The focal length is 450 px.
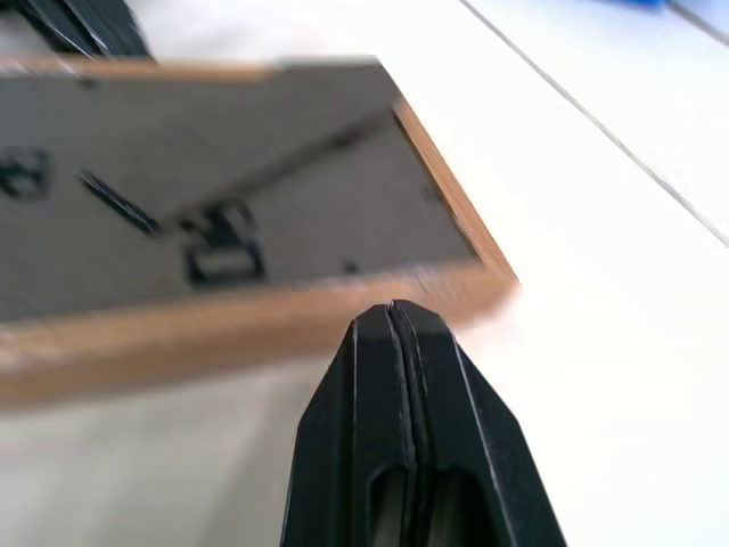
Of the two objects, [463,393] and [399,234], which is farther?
[399,234]

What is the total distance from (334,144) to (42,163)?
0.090 metres

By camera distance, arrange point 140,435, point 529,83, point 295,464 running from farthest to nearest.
point 529,83, point 140,435, point 295,464

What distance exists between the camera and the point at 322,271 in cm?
12.2

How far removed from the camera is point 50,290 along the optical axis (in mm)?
107

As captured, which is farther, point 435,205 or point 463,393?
point 435,205

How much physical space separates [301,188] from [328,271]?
0.035 meters

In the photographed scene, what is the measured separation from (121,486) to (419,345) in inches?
3.25

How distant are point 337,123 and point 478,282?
79 millimetres

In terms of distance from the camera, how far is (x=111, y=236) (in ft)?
0.400

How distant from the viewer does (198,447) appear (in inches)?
4.43

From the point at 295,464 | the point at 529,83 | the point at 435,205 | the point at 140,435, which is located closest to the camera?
the point at 295,464

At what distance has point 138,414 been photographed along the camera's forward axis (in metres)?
0.114

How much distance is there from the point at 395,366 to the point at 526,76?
0.895ft

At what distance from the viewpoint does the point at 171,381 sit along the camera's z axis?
119 mm

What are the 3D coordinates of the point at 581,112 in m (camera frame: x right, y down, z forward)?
(0.134, -0.097, 0.269)

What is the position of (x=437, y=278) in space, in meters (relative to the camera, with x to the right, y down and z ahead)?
(0.024, 0.002, 0.135)

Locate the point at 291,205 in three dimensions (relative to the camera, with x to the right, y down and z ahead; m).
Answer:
(-0.021, -0.021, 0.137)

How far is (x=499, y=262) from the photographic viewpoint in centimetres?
14.7

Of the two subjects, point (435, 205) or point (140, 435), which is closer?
point (140, 435)

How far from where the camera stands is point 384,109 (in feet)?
0.597

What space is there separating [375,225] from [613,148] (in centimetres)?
18.3

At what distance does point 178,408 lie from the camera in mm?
117
